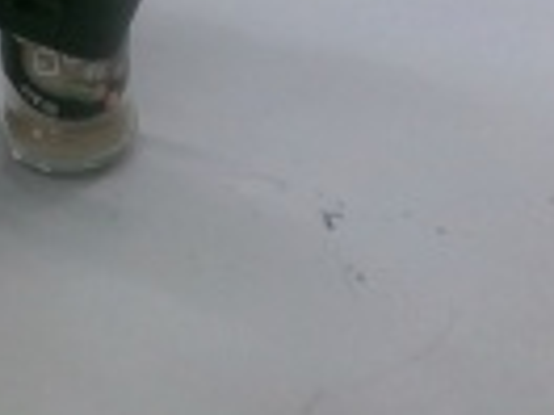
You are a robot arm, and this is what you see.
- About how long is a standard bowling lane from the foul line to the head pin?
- It is about 18 metres, or 60 feet, long.
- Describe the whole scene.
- A small glass container with a dark top and a dark, patterned label stands at the upper left, partly cut off by the edge of the photo. The rest of the view is a pale, plain surface with a few small dark marks or specks on it. The image is blurry and softly lit.
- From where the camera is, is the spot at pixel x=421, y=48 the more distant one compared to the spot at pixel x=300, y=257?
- yes
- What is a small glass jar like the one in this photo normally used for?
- Holding spices or other dry foods
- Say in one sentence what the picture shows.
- The picture shows a small labelled glass jar with a dark top standing on a pale surface that has a few dark specks on it.
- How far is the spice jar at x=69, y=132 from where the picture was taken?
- ~10.0 inches
